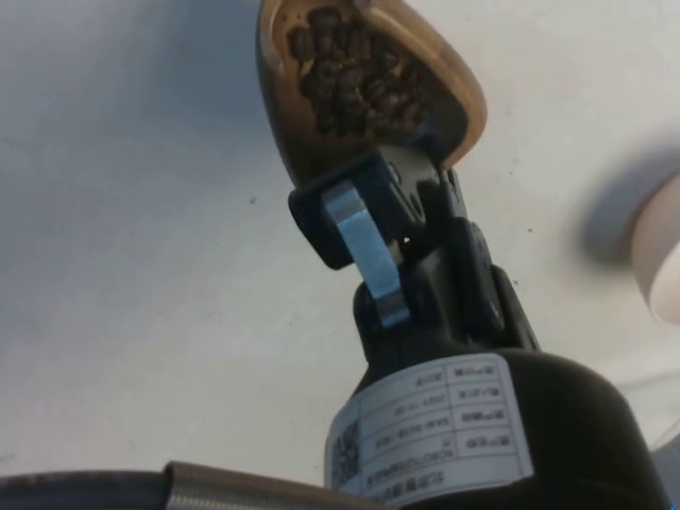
Query: Pixel (567, 219) — depth, in cm? Answer in a sentence.
Result: I'd estimate 39.8 centimeters.
Query: closer one? pixel (333, 361) / pixel (4, 329)
Answer in a sentence.
Result: Pixel (4, 329) is the nearer one.
Query: Pick the farther one: pixel (180, 35) or pixel (128, 216). Answer in a sentence.
Result: It would be pixel (128, 216).
Query: I want to know how far pixel (4, 329) is from pixel (180, 35). In cm, please. Tell me briefly.
Result: 19.1 centimeters
Query: 10 centimeters — is pixel (543, 130) closer than that to the camera? Reply YES or NO.
Result: NO.
Query: Camera-to-pixel (273, 180) range, in cm? Tell me briefly.
Result: Around 32.7 centimeters.
Query: Straight-line distance, pixel (333, 361) to pixel (128, 216), in cm? Tell me briefly.
Result: About 17.7 centimeters.
